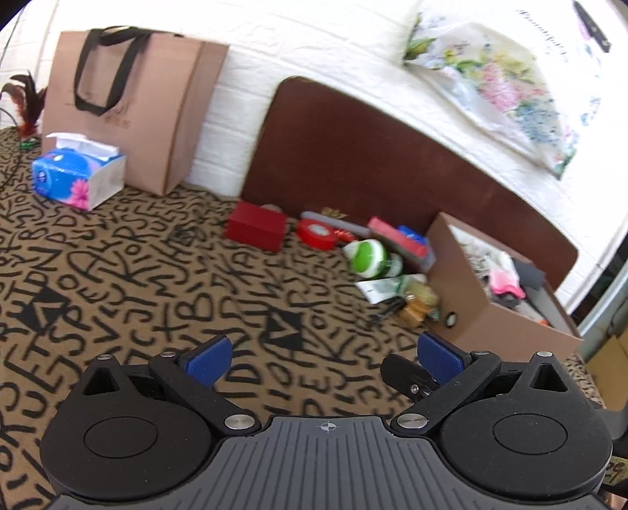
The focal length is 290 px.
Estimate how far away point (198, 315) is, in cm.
28.5
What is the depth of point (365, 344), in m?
0.35
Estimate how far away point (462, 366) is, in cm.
9.6
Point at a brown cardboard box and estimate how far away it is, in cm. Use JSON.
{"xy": [485, 326], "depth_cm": 35.3}
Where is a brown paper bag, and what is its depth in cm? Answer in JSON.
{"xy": [134, 89], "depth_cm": 30.6}
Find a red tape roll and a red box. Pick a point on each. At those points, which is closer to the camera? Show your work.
Red tape roll: at (317, 234), depth ≈ 49.0 cm
Red box: at (254, 225), depth ≈ 39.7 cm
Compare the depths: 39.7 < 49.0
Closer to the camera: red box
